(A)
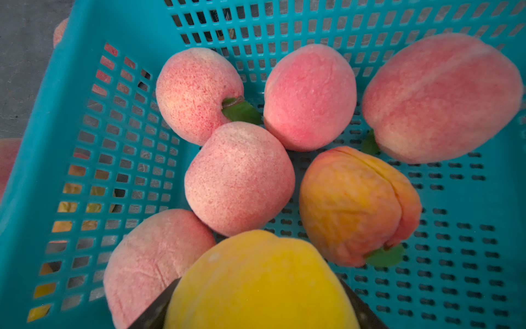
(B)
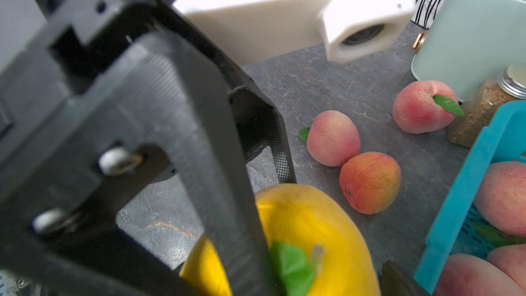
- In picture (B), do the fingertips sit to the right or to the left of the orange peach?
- Left
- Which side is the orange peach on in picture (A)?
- Right
